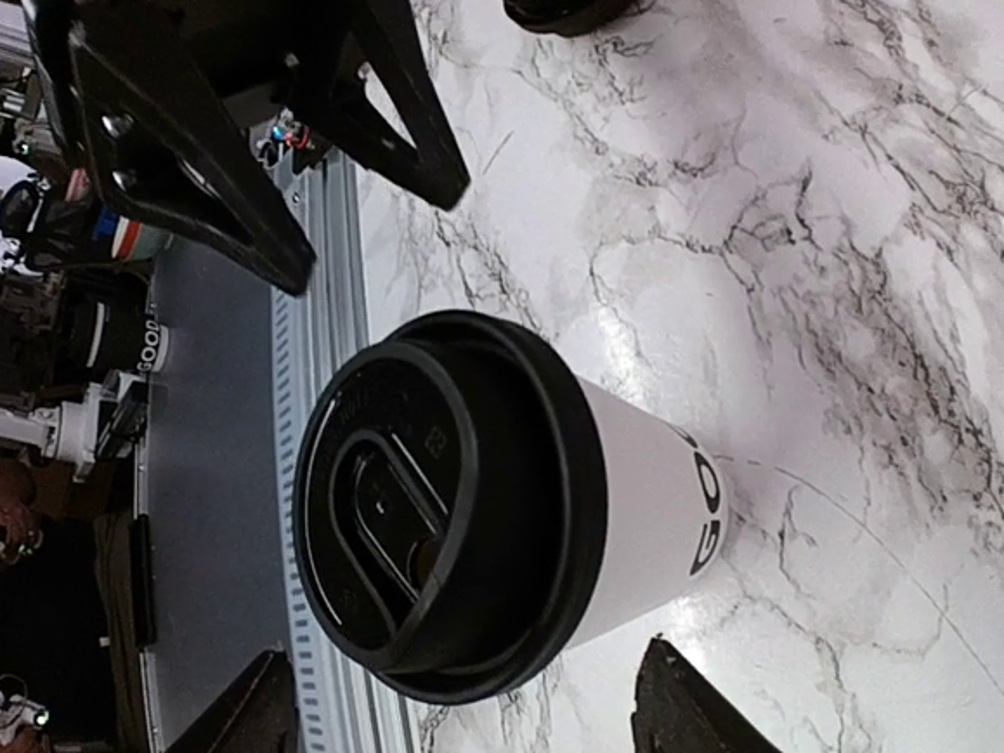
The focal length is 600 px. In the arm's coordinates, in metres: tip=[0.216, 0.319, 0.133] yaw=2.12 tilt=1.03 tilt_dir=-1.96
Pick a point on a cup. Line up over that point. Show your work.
Cup: at (495, 512)
Spot straight below the gripper: (510, 672)
Offset right in the picture ≈ 0.007 m, after correcting for the viewing angle (in raw pixels, the point is left of the landing spot)
Offset up in the picture ≈ 0.029 m
Picture right, in the arm's axes = (cos(yaw), sin(yaw)) = (cos(2.12), sin(2.12)) = (-0.522, 0.853)
Picture up, in the arm's axes = (-sin(yaw), cos(yaw)) = (-0.853, -0.522)
Move = offset right × picture right + offset up × picture up = 0.007 × (-0.522, 0.853) + 0.029 × (-0.853, -0.522) = (-0.028, -0.009) m
New position = tip + move = (0.216, 0.319) + (-0.028, -0.009) = (0.188, 0.310) m
Distance to move = √((-0.028)² + (-0.009)²) = 0.029 m
Lined up before the move (within 0.02 m)? 0.029 ≥ 0.02, so no
